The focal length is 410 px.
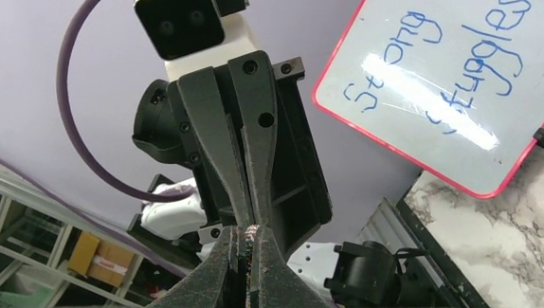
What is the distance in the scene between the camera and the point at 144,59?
2.330ft

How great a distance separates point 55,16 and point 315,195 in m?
0.647

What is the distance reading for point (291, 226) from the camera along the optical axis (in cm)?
21.5

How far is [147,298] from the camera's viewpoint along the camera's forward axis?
2.433 meters

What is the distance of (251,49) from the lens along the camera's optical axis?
0.246 metres

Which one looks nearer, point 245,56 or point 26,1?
point 245,56

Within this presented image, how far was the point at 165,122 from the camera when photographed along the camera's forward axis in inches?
12.16

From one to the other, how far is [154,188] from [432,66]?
0.411 m

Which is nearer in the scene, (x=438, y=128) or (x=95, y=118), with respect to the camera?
(x=438, y=128)

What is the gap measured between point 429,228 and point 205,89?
518mm

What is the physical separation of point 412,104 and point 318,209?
1.258 ft

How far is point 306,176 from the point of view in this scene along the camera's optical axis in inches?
9.09

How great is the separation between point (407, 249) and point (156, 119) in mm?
455

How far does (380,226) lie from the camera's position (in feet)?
2.545

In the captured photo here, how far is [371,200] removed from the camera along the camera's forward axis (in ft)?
2.673

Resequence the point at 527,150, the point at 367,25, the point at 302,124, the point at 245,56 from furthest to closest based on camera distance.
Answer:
the point at 367,25 → the point at 527,150 → the point at 302,124 → the point at 245,56

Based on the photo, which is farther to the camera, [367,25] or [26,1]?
[26,1]

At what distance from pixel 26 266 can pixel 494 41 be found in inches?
108.34

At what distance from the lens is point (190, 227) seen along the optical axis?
19.76 inches

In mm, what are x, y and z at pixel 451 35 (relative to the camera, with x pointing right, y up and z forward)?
(233, 153, 547)

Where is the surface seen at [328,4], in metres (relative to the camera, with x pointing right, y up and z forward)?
(0.095, 0.251, 0.712)

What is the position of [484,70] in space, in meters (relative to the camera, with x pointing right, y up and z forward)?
(0.265, 0.103, 0.521)

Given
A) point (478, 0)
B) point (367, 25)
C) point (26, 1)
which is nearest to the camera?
point (478, 0)
